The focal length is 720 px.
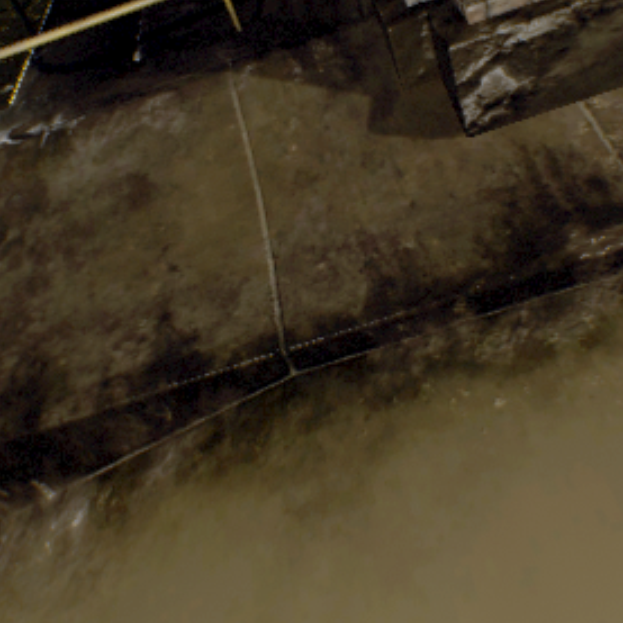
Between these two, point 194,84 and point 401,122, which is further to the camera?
point 194,84

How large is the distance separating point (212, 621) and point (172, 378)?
2.33 feet

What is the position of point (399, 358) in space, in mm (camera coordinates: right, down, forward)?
(280, 130, 2340)

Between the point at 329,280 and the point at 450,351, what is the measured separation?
0.47 m

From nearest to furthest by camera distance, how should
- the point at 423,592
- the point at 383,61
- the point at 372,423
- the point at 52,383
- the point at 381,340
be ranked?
1. the point at 423,592
2. the point at 372,423
3. the point at 381,340
4. the point at 52,383
5. the point at 383,61

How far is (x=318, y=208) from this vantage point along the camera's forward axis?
8.71ft

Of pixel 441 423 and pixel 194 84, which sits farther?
pixel 194 84

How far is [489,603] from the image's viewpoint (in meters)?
1.82

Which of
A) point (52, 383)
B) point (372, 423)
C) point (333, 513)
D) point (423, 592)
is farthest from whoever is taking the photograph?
point (52, 383)

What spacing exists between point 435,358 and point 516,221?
53cm

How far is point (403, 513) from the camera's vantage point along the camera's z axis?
2.03 metres

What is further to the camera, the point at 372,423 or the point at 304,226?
the point at 304,226

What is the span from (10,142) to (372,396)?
6.58 ft

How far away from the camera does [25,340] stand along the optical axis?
2.74 metres

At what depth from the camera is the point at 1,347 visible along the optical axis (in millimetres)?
2753

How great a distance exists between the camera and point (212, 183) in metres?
2.84

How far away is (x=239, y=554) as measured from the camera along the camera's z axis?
2.17 metres

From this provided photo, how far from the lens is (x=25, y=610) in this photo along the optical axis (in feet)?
8.23

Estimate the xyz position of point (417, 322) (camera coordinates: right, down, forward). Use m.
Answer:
(0.34, 0.02, 2.33)

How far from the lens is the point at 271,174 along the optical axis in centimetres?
279

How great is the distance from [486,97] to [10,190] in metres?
2.02

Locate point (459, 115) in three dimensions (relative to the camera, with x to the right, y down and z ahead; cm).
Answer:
(55, -74, 259)

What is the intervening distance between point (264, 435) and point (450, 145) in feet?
4.05
